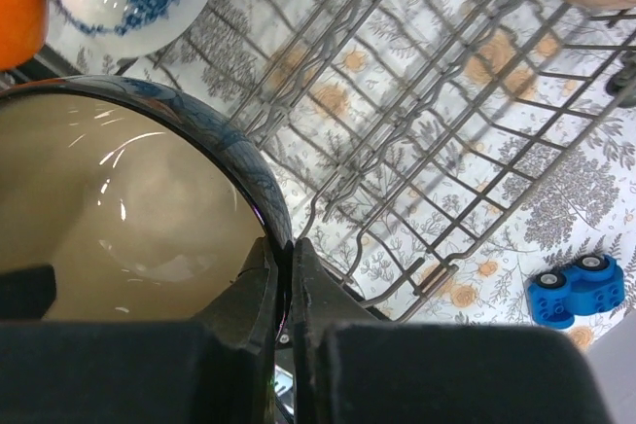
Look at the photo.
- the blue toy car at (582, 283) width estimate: 5.5 cm
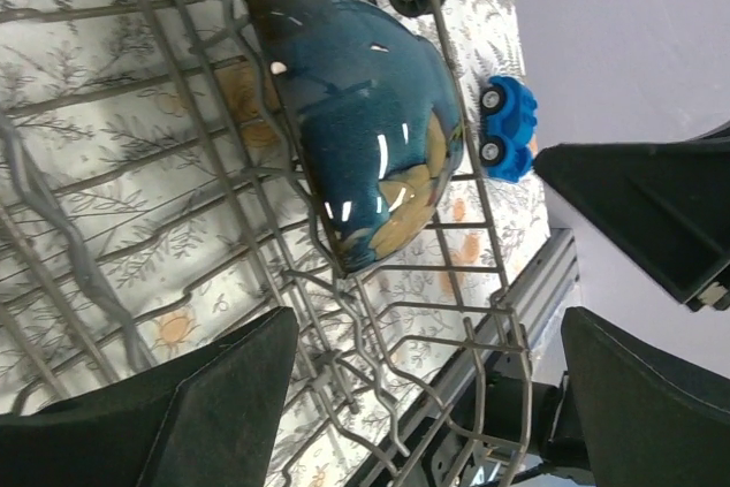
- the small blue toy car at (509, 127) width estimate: 5.3 cm
